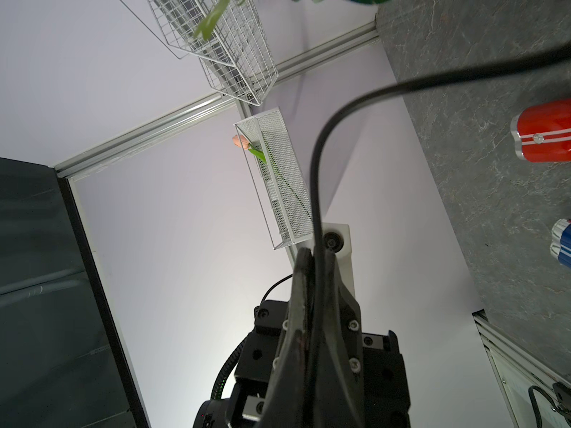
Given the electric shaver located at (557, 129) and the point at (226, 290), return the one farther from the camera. The point at (226, 290).
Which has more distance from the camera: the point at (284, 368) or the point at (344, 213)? The point at (344, 213) is further.
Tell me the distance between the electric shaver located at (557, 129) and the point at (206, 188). Looks like 68.5 cm.
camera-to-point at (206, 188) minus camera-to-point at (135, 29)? Something like 26.7 cm.
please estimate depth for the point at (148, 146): I'd say 72.1 cm.
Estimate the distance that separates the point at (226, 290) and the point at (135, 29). 56.8 cm
